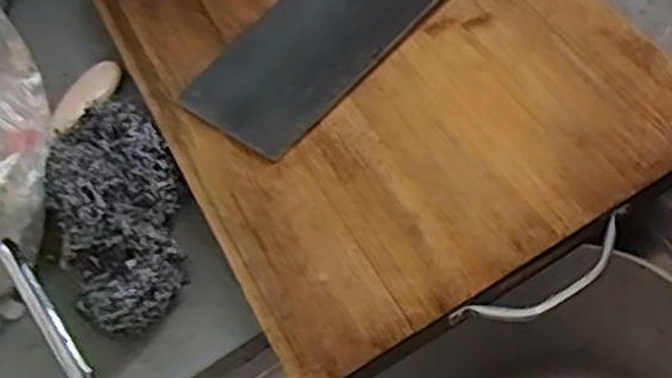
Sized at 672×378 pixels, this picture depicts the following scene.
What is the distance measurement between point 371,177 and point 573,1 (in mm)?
165

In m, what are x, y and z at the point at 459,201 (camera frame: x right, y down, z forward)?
(0.063, 0.006, 0.383)

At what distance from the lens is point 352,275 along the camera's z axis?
0.374 metres

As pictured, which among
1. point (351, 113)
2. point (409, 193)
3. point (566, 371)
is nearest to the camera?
point (409, 193)

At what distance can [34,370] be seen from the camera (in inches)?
16.67

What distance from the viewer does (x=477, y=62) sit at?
1.424ft

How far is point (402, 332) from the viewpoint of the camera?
0.348 meters

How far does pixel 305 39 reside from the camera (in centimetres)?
46.6

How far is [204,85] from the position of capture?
18.46 inches

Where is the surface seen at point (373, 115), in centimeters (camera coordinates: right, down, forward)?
(2.3, -4.0, 43.2)

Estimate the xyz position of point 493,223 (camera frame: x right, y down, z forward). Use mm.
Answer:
(78, 17, 369)

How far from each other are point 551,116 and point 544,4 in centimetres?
8.7

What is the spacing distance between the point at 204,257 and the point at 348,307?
97 mm

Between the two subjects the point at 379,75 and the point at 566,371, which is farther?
the point at 566,371

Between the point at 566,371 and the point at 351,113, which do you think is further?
the point at 566,371

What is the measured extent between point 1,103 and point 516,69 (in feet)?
0.833

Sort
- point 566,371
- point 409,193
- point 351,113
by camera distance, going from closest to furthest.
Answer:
point 409,193 → point 351,113 → point 566,371

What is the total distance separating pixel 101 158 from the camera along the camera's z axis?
43.4 cm

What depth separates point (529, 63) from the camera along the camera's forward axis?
42.2cm

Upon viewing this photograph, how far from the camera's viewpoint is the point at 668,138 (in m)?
0.362

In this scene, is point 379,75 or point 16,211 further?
point 379,75

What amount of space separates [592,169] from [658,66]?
78mm

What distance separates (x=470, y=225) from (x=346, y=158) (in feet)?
0.270
